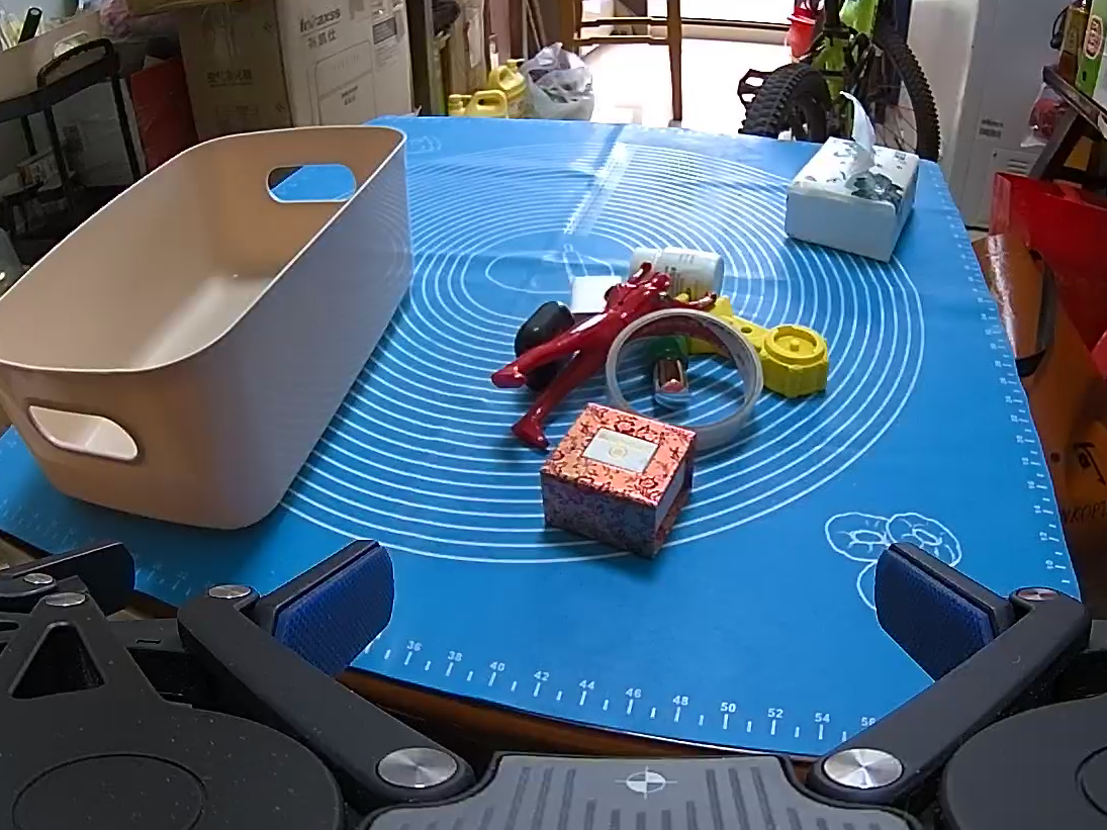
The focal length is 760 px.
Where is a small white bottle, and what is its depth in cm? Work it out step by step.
Pixel: (684, 265)
Endpoints: (630, 265), (723, 277)
Size in pixels = sqrt((723 - 630)^2 + (277 - 265)^2) = 94 px
Physical size ≈ 6.3 cm
Distance from the camera = focal length * physical size / size in pixels = 760 * 6.3 / 94 = 50.9 cm
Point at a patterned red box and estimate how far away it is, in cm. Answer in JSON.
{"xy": [618, 480], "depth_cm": 33.3}
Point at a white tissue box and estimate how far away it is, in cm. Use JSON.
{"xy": [850, 198], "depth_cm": 55.1}
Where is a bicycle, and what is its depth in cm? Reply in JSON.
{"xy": [850, 41], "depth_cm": 109.8}
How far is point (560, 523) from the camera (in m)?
0.352
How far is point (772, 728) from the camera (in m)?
0.271
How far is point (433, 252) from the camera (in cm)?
57.4
